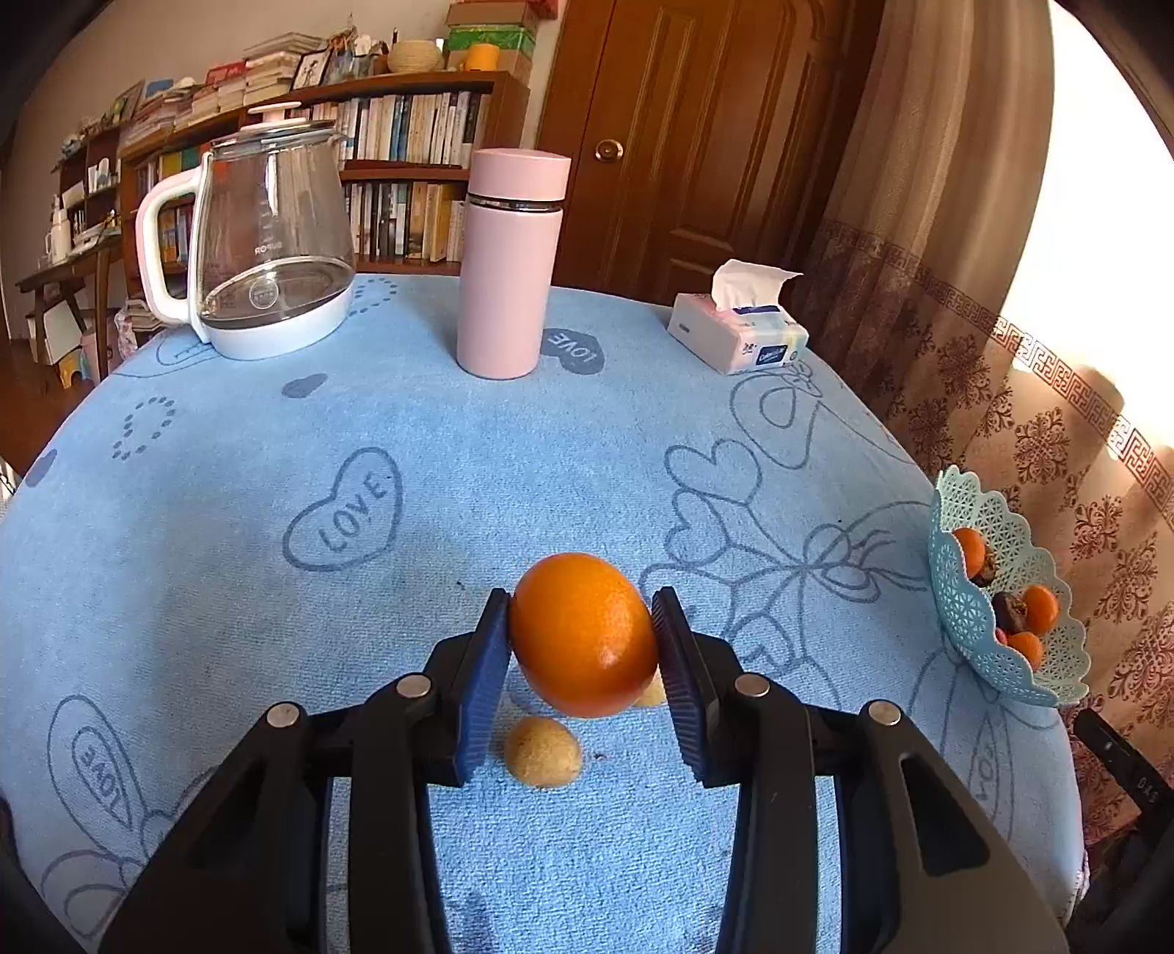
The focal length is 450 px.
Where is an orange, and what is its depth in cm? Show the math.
Location: (580, 624)
Opposite edges: (513, 648), (651, 621)
Size in the image = √((651 − 513)² + (648 − 621)²) = 141 px
Real size ≈ 3.4 cm
Depth = focal length × real size / size in the image = 450 × 3.4 / 141 = 10.9 cm
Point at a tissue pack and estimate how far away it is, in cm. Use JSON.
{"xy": [735, 326], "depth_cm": 37.3}
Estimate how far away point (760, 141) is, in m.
0.887
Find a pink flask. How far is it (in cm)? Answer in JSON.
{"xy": [515, 187], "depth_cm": 22.2}
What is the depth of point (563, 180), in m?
0.234
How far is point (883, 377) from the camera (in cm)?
82.7
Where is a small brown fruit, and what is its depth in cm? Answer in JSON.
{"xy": [544, 756], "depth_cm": 12.3}
